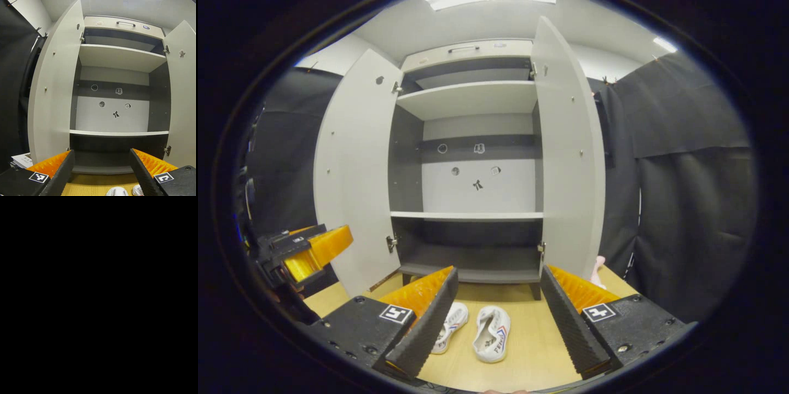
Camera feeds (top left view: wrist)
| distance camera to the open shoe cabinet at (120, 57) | 0.546m |
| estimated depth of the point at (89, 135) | 0.395m |
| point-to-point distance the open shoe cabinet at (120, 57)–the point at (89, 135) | 0.460m |
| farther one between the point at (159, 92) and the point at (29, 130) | the point at (159, 92) |
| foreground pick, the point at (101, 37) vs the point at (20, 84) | the point at (101, 37) |
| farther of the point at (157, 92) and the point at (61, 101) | the point at (157, 92) |
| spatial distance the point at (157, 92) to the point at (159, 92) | 0.024m |
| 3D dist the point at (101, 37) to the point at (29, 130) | 0.684m |
